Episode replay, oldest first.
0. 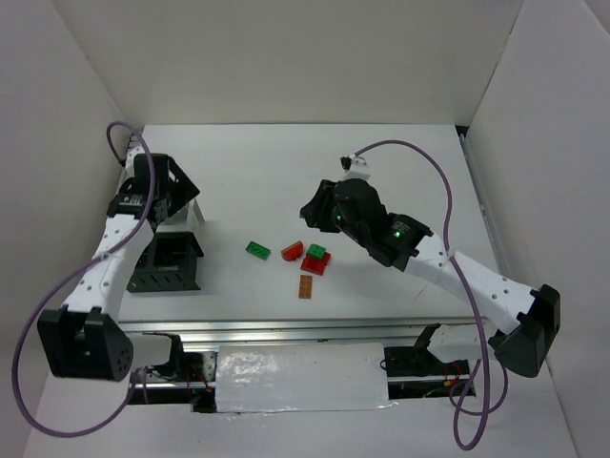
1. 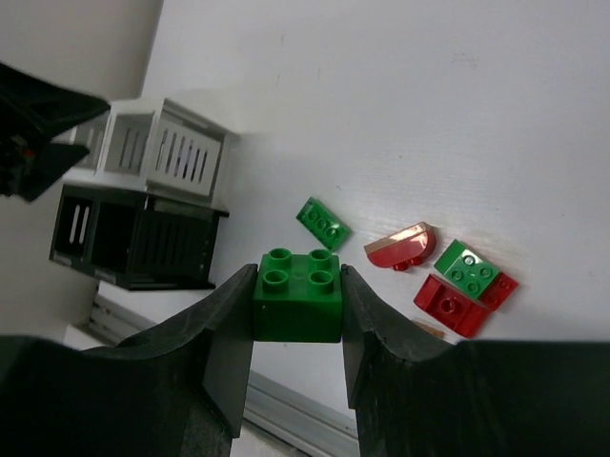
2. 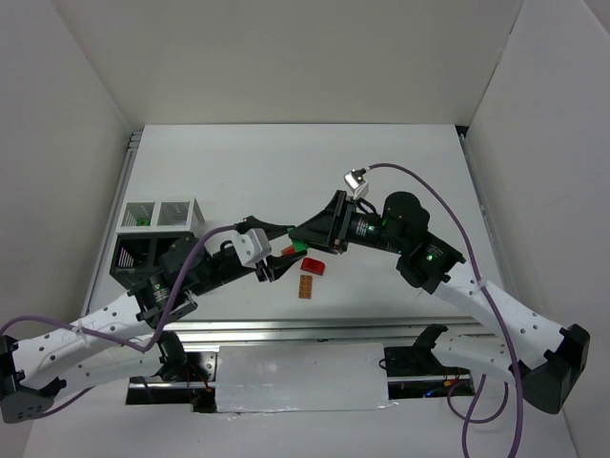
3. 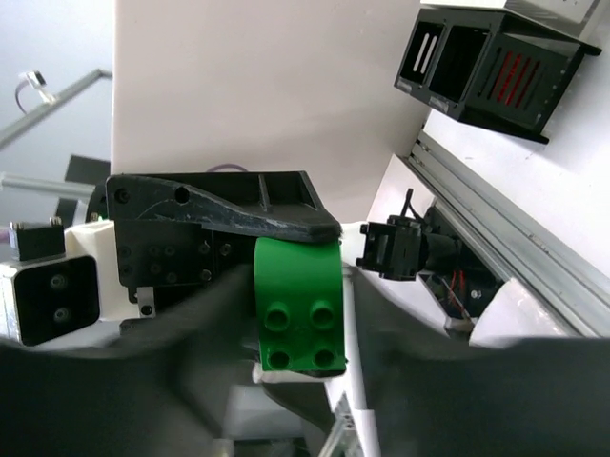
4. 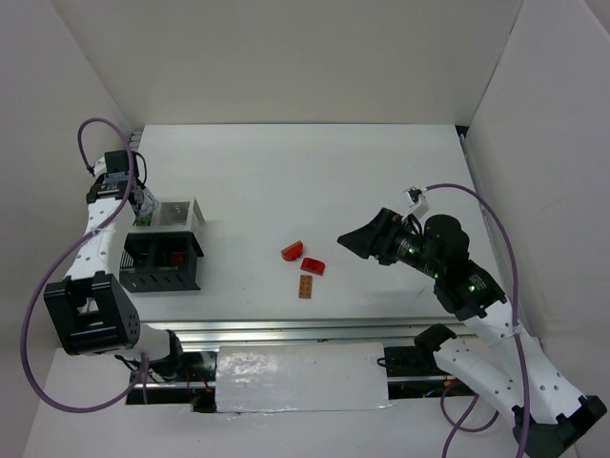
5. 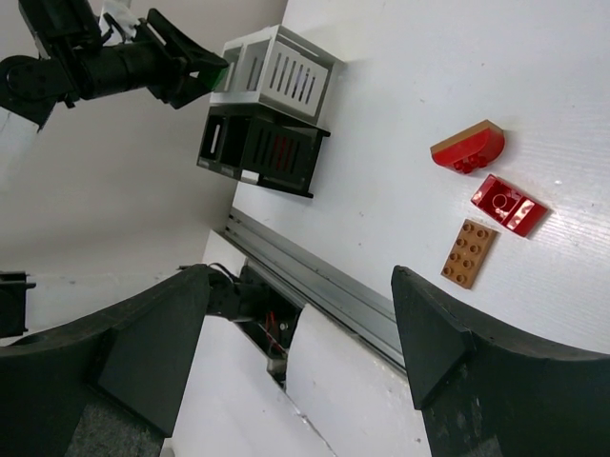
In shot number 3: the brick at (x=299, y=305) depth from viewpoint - 0.136 m
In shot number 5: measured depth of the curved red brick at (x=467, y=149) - 0.357 m
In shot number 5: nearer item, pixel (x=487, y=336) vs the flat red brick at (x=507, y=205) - pixel (x=487, y=336)
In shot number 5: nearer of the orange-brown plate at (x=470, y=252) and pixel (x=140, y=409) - pixel (x=140, y=409)
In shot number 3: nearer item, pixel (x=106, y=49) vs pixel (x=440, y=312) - pixel (x=440, y=312)
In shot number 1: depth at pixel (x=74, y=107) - 0.319 m
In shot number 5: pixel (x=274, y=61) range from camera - 0.510 m
